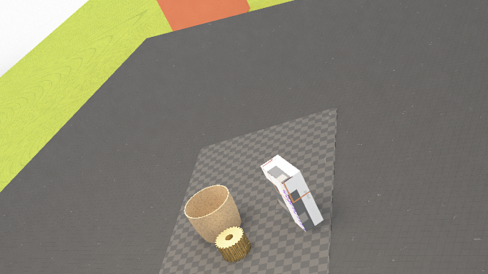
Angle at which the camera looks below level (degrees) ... 28
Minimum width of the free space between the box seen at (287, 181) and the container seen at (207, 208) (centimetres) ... 5.5
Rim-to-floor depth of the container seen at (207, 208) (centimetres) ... 4.3
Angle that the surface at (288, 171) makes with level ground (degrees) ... 0
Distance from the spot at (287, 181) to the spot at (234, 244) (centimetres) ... 9.8
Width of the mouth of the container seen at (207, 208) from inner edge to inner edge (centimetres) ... 5.8
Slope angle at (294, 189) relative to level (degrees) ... 90
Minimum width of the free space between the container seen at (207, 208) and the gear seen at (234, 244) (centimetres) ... 1.1
